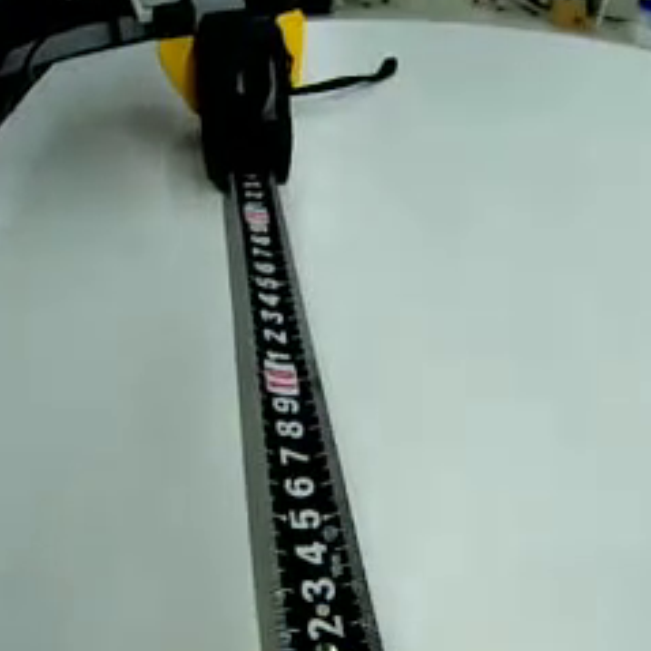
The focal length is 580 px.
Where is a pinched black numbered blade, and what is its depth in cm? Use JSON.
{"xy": [325, 630], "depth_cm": 12.3}
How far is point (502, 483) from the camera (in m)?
0.171
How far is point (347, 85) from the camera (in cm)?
36.3
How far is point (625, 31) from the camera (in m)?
3.253
